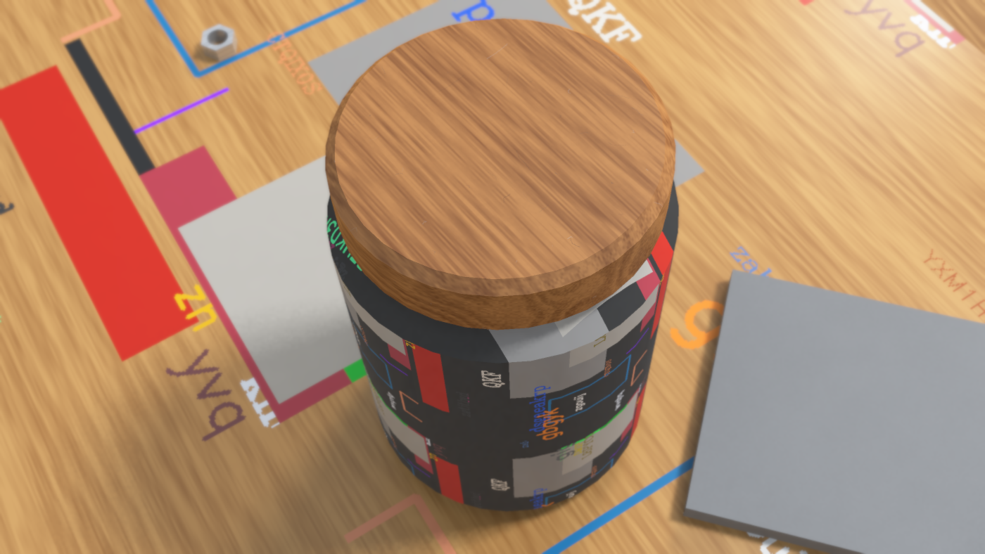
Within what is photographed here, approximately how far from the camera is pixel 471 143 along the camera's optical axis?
184 mm

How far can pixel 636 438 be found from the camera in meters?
0.263

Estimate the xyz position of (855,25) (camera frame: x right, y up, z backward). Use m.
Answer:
(0.112, 0.078, -0.332)

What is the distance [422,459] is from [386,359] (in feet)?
0.145

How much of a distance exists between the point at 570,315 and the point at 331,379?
0.362ft

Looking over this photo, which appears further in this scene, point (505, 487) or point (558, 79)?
point (505, 487)

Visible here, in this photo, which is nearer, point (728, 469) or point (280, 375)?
point (728, 469)

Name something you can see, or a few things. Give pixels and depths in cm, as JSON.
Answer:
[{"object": "nut", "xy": [216, 37], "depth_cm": 33.5}]

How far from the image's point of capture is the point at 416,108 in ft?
0.618

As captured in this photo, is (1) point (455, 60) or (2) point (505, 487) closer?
(1) point (455, 60)

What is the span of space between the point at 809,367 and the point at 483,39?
0.410ft

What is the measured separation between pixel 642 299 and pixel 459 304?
1.38 inches

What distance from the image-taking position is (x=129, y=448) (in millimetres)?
266

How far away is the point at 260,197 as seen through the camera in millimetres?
305

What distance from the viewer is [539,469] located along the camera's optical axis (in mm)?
228

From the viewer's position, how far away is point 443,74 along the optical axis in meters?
0.192

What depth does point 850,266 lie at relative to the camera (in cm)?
28.7

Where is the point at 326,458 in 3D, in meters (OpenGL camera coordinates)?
(-0.041, -0.044, -0.263)
